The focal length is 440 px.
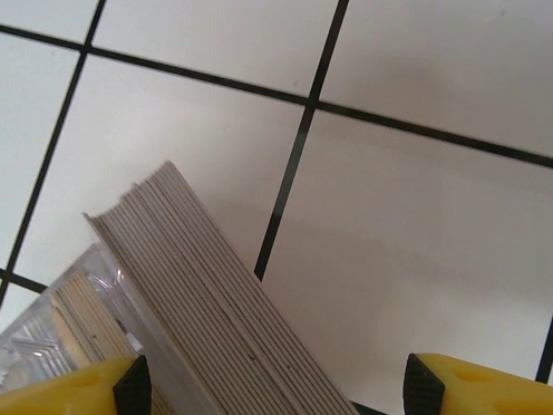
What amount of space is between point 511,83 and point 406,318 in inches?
3.56

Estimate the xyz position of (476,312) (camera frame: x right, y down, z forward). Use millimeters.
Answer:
(68, 36, 149)

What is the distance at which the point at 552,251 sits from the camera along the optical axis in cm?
14.8

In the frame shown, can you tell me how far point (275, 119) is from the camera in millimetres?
168

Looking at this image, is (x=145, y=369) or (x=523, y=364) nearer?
(x=145, y=369)

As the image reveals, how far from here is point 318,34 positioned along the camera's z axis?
17.0cm

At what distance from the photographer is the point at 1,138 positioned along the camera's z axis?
0.608 ft

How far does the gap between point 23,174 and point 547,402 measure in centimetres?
19.2

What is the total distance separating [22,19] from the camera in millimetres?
191

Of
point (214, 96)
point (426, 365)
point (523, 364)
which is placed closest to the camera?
point (426, 365)

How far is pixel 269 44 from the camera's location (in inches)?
6.78

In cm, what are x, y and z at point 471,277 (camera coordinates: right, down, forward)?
(6.6, 2.4, 15.0)

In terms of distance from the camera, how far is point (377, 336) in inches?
6.01

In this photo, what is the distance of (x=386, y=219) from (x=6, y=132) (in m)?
0.16

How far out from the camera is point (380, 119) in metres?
0.16

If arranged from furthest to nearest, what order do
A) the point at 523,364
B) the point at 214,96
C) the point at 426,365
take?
the point at 214,96 → the point at 523,364 → the point at 426,365

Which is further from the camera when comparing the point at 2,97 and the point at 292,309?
the point at 2,97

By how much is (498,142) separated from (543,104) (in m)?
0.02

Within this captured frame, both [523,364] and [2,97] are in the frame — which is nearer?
[523,364]

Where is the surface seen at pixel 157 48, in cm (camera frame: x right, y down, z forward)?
(-4.9, -6.5, 17.9)

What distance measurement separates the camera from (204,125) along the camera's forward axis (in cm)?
17.2
